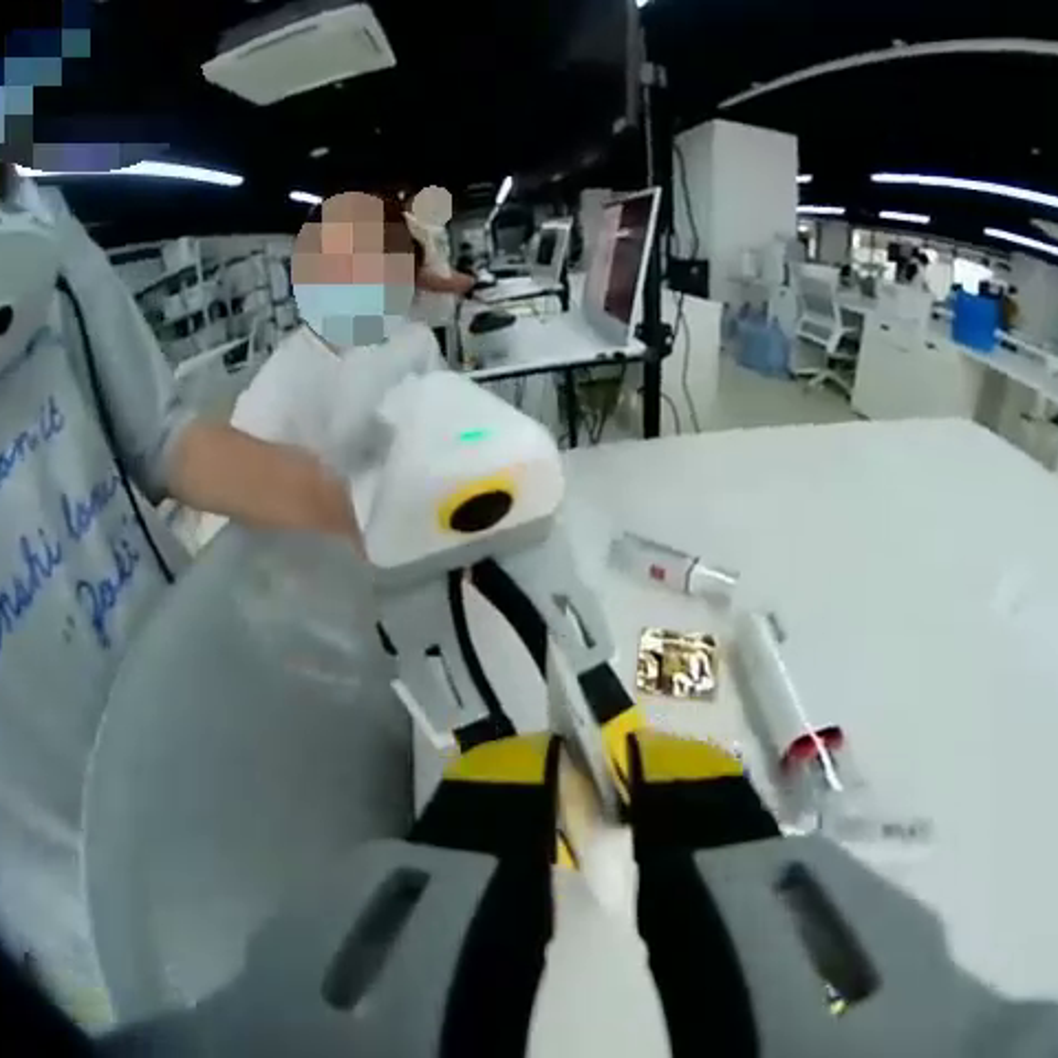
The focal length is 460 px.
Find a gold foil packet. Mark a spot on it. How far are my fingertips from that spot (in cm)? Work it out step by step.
Where the fingertips would meet: at (635, 715), depth ≈ 12.8 cm
Gold foil packet: at (677, 662), depth ≈ 34.5 cm
Ahead = object depth − fingertip depth = 34.5 − 12.8 = 21.7 cm
Right of the fingertips ≈ 5.1 cm
Down from the fingertips ≈ 5.0 cm
Distance = √(ahead² + right² + down²) = √(21.7² + 5.1² + 5.0²) = 22.8 cm
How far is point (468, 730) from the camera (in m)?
0.150
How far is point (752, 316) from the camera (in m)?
3.478
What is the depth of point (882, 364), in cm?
233.1
